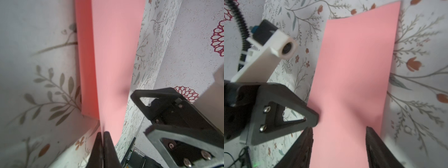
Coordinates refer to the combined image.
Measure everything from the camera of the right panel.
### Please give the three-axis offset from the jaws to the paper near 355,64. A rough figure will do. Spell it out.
Two centimetres right / four centimetres up / six centimetres forward.

